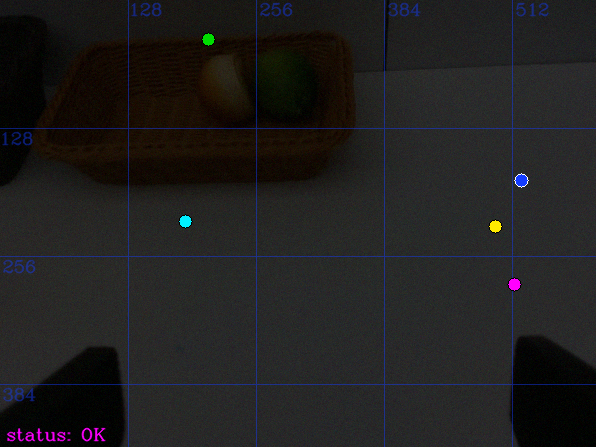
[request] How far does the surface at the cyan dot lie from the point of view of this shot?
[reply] Roughly 20.4 in.
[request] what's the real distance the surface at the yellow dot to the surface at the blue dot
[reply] 2.6 in
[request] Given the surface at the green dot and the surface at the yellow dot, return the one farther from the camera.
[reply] The surface at the green dot sits farther back.
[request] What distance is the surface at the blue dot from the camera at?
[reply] 20.4 in from the camera.
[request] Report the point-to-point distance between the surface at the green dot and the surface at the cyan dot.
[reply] Best guess: 8.4 in.
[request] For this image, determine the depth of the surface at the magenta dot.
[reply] Somewhere near 17.3 in.
